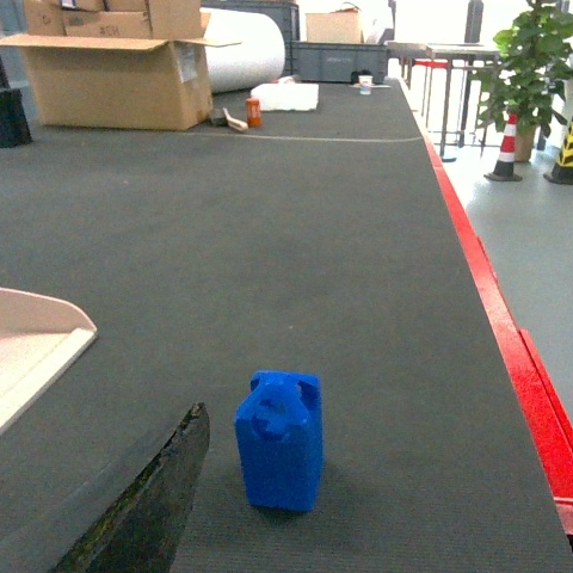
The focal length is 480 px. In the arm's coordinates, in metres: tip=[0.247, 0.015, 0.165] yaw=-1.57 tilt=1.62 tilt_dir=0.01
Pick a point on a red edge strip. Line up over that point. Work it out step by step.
Red edge strip: pixel (505, 346)
Spot straight below the gripper: below the image
Error right in the image ≈ 0.143 m
Error up in the image ≈ 0.343 m
Image right, in the arm's axes = (cos(yaw), sin(yaw)) = (cos(-1.57), sin(-1.57)) = (0.001, -1.000)
Image up, in the arm's axes = (-sin(yaw), cos(yaw)) = (1.000, 0.001)
Move = error right * image right + error up * image up = 0.143 * (0.001, -1.000) + 0.343 * (1.000, 0.001) = (0.343, -0.143) m
Goal = tip + move = (0.247, 0.015) + (0.343, -0.143) = (0.590, -0.128) m
Distance to move = sqrt(0.343^2 + (-0.143)^2) = 0.372 m
Lined up before moving (within 0.02 m)? 0.372 >= 0.02, so no
